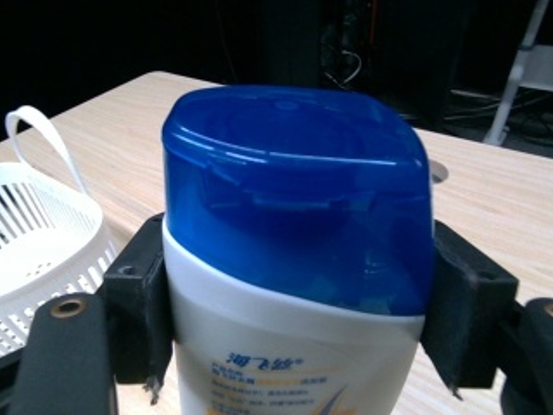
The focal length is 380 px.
Prompt: Tell me if the blue cap at column 294, row 260 is nearer to the camera than 2 inches.
Response: no

Prompt: Tell me if the point at column 49, row 255 is nearer to the camera than 20 inches.
Response: yes

Prompt: Tell me if the point at column 498, row 211 is nearer to the camera than 7 inches.
Response: no

Prompt: Tell me if the point at column 548, row 154 is nearer to the camera than 100 inches.
Response: yes

Prompt: Tell me if the point at column 69, row 149 is nearer to the camera than 40 inches.
Response: yes

Prompt: Tell me if the point at column 244, row 229 is nearer to the camera than 4 inches.
Response: yes

Prompt: What is the direct line distance between the blue cap at column 294, row 260 and the point at column 49, row 255?
Response: 13.0 inches

